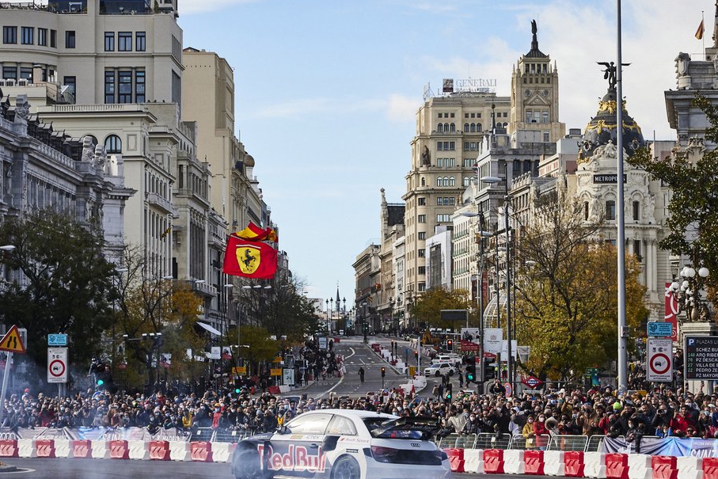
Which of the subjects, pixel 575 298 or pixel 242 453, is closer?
pixel 242 453

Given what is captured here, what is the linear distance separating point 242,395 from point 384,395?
351 inches

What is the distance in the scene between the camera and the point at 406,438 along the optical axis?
2520 centimetres

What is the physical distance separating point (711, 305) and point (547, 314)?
10319 millimetres

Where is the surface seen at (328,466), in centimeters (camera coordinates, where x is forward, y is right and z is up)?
(2570, -50, -368)

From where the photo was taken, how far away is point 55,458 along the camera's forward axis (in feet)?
144

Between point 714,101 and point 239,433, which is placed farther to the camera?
point 714,101

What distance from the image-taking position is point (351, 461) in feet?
83.0

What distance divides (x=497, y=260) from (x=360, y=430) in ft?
149

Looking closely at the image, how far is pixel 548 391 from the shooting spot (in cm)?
5089

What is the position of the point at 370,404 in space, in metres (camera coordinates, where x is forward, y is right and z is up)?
(43.51, 0.33, -4.51)

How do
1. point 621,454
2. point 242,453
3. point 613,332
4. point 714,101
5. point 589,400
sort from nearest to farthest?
point 242,453, point 621,454, point 589,400, point 714,101, point 613,332

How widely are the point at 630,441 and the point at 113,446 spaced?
16922 millimetres

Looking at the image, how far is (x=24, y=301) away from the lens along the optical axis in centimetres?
7117

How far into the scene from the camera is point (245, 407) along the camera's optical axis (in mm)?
45457

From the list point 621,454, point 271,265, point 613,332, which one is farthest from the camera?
point 613,332

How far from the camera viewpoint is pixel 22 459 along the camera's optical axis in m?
43.2

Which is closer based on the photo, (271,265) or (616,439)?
(616,439)

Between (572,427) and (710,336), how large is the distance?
3.88 metres

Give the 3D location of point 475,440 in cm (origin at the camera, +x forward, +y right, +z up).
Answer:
(3700, 271, -469)

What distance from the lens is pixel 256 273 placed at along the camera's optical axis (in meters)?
54.4

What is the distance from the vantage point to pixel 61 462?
40812 mm

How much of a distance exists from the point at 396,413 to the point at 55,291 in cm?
3305
